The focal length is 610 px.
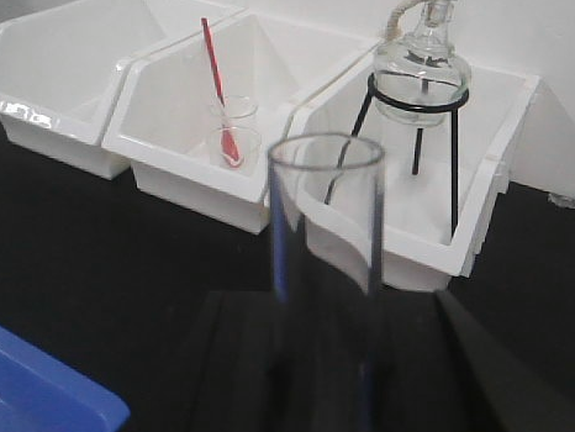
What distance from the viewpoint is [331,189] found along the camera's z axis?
0.10 m

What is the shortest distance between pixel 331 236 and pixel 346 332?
0.049ft

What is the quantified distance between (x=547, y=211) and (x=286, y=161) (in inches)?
21.66

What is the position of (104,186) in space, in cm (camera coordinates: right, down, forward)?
(-16.9, -2.7, 58.1)

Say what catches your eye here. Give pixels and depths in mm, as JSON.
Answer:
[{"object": "upright tube", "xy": [325, 269], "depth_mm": 95}]

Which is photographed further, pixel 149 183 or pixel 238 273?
pixel 149 183

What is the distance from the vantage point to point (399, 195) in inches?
22.97

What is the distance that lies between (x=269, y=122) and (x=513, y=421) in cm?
59.1

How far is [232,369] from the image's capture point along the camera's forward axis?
0.09 metres

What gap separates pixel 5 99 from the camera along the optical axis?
57.2 centimetres

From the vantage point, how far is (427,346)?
0.10 m

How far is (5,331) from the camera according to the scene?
402 millimetres

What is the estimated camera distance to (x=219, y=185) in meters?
0.48

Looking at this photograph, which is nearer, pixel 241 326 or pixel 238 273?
pixel 241 326

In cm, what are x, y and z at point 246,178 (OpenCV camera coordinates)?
(-3.2, -2.9, 47.8)

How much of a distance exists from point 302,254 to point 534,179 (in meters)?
0.56

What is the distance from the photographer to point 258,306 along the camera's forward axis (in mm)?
104

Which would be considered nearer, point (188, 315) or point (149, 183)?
point (188, 315)
